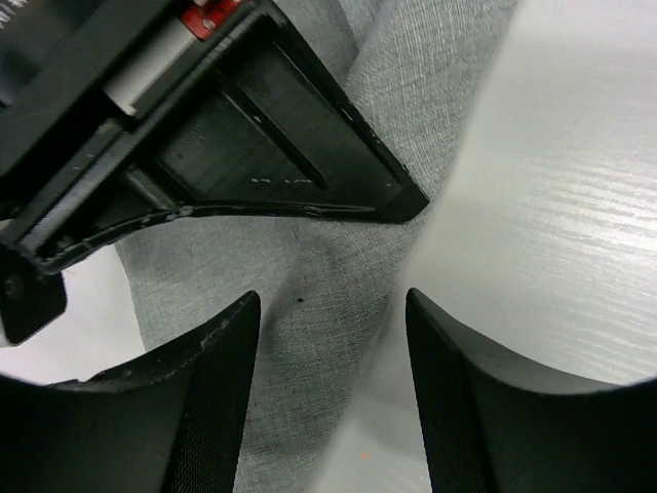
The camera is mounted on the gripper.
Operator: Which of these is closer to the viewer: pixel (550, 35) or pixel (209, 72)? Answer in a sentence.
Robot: The nearer to the camera, of pixel (550, 35) and pixel (209, 72), is pixel (209, 72).
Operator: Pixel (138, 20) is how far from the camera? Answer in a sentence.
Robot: The distance between the lens and pixel (138, 20) is 94 mm.
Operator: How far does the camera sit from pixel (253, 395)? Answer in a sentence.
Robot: Looking through the camera, pixel (253, 395) is about 168 mm away.
